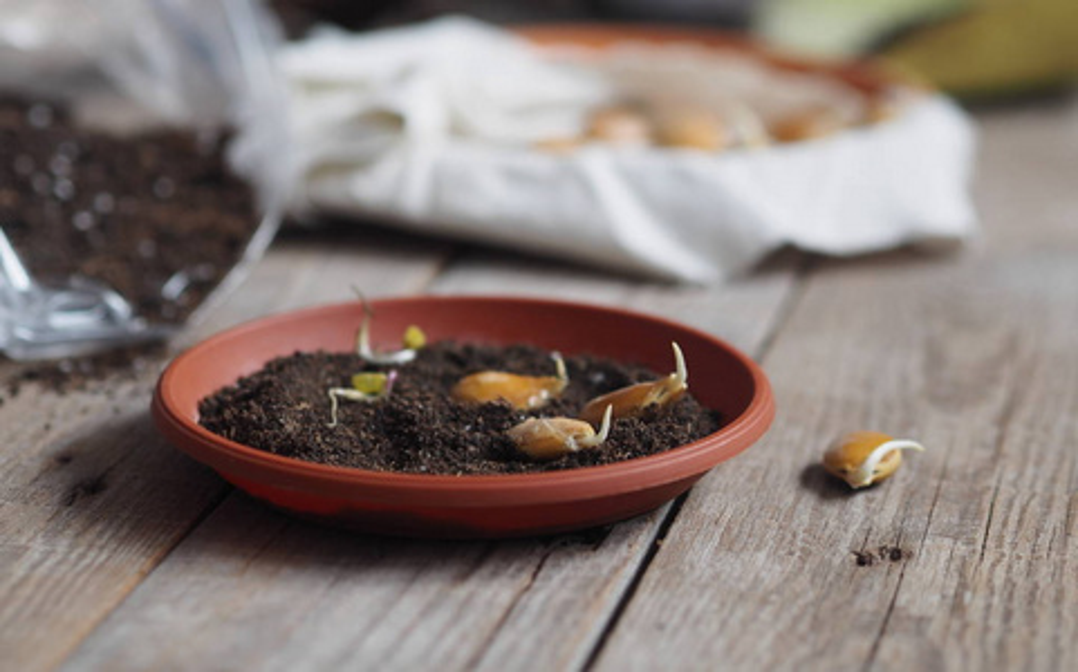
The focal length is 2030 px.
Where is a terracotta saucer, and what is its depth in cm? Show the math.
Pixel: (467, 493)
Endpoints: (158, 422), (772, 417)
Apparent size = sqrt((772 - 158)**2 + (422 - 417)**2) = 614 px
Real size ~ 12.7 cm
Depth = focal length * real size / apparent size = 2030 * 12.7 / 614 = 42.0 cm
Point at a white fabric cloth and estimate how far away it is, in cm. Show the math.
Pixel: (606, 200)
Endpoints: (296, 113), (969, 200)
Apparent size = sqrt((969 - 296)**2 + (200 - 113)**2) = 679 px
Real size ~ 22.0 cm
Depth = focal length * real size / apparent size = 2030 * 22.0 / 679 = 65.8 cm
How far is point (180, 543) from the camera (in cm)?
42.8
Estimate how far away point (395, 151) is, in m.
0.655
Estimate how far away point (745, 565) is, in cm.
42.4
